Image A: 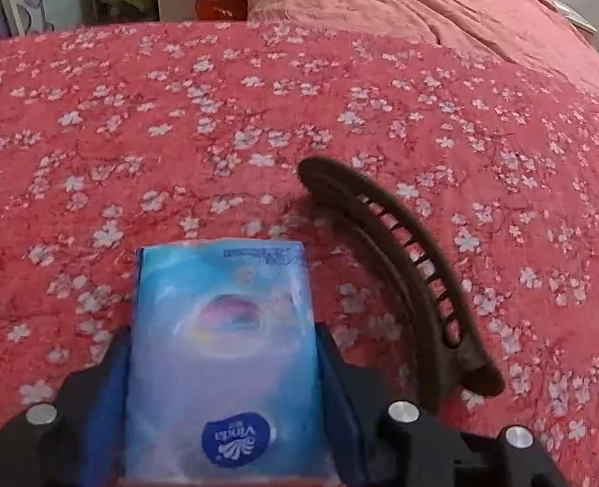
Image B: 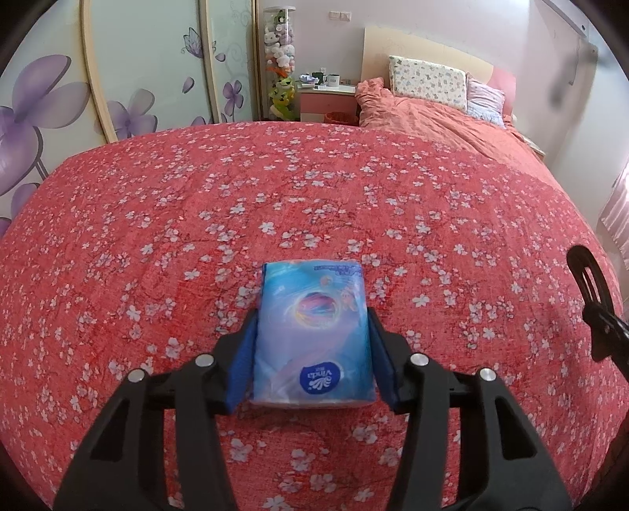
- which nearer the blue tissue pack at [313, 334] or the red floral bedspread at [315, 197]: the blue tissue pack
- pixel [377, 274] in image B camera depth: 14.9cm
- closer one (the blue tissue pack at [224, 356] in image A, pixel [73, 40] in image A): the blue tissue pack at [224, 356] in image A
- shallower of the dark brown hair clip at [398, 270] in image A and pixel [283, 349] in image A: pixel [283, 349] in image A
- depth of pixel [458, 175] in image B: 23.9cm
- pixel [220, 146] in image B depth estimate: 25.9cm
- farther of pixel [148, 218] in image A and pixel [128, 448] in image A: pixel [148, 218] in image A
